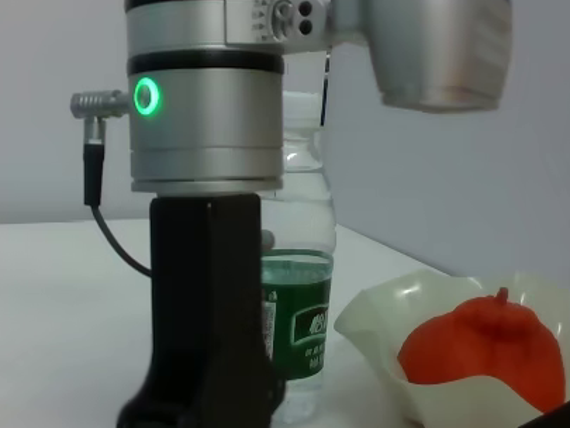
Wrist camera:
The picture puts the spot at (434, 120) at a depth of 79.7 centimetres.
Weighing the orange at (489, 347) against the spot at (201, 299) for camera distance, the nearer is the spot at (201, 299).
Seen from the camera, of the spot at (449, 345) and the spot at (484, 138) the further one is the spot at (484, 138).
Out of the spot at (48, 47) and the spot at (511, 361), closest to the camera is the spot at (511, 361).
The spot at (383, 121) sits 86.7 centimetres from the camera.
